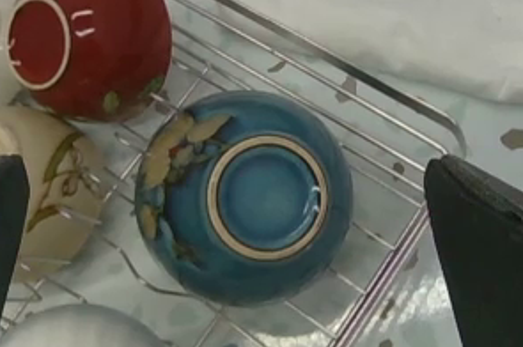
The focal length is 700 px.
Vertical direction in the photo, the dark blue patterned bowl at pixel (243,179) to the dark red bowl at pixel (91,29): up.
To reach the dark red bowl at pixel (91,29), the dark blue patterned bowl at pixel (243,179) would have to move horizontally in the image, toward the left.
